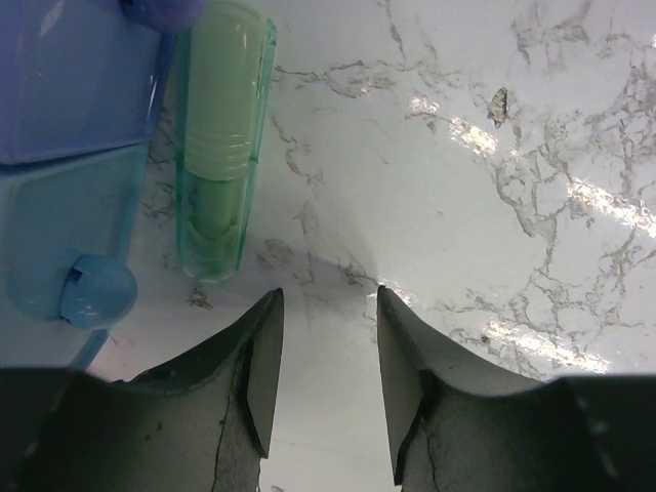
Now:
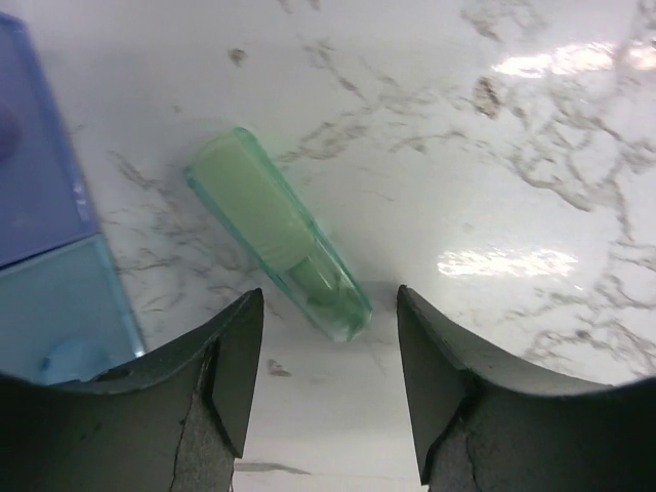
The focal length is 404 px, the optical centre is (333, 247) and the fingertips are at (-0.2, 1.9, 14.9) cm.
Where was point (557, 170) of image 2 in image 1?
[523, 193]
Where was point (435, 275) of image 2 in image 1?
[394, 249]
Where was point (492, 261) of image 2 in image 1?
[444, 253]
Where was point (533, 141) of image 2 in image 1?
[517, 161]
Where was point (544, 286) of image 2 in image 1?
[474, 289]
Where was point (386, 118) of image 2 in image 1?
[415, 84]
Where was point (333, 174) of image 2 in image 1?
[344, 115]
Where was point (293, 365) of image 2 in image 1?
[220, 299]
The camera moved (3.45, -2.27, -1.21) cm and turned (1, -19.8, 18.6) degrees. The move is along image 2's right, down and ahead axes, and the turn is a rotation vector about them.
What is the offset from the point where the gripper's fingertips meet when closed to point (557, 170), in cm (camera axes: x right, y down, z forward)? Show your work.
Match in image 1: (523, 193)
Lens distortion: small
Without the rotation = (523, 193) rotated by (-1, 19.8, -18.6) degrees = (695, 88)
Shift in x = 695 − 557 = 138 px
Pixels from centre = 695 − 333 = 362 px
Depth = (focal length × move right − pixels from centre × move ahead) ÷ shift = (404 × 3.45 − 362 × (-1.21)) ÷ 138 = (1393.8 − (-438.02)) ÷ 138 = 1831.82 ÷ 138 = 13.3 cm
Right of the camera = (x − centre x) × depth ÷ focal length = (557 − 333) × 13.3 ÷ 404 = 7.4 cm
Down from the camera = (y − centre y) × depth ÷ focal length = (170 − 247) × 13.3 ÷ 404 = -2.5 cm
Offset = (right, down, depth) − fingertips = (7.4, -2.5, 13.3) − (-0.2, 1.9, 14.9) = (7.6, -4.4, -1.6) cm
Between the fingers? no
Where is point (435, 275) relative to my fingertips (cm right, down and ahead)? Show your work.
Match in image 1: (394, 249)
Lens distortion: small
Without the rotation = (394, 249) rotated by (-1, 19.8, -18.6) degrees = (547, 210)
Shift in x = 547 − 435 = 112 px
Pixels from centre = 547 − 333 = 214 px
Depth = (focal length × move right − pixels from centre × move ahead) ÷ shift = (404 × 3.45 − 214 × (-1.21)) ÷ 112 = (1393.8 − (-258.94)) ÷ 112 = 1652.74 ÷ 112 = 14.8 cm
Right of the camera = (x − centre x) × depth ÷ focal length = (435 − 333) × 14.8 ÷ 404 = 3.7 cm
Down from the camera = (y − centre y) × depth ÷ focal length = (275 − 247) × 14.8 ÷ 404 = 1.0 cm
Offset = (right, down, depth) − fingertips = (3.7, 1.0, 14.8) − (-0.2, 1.9, 14.9) = (3.9, -0.9, -0.1) cm
Between the fingers? maybe
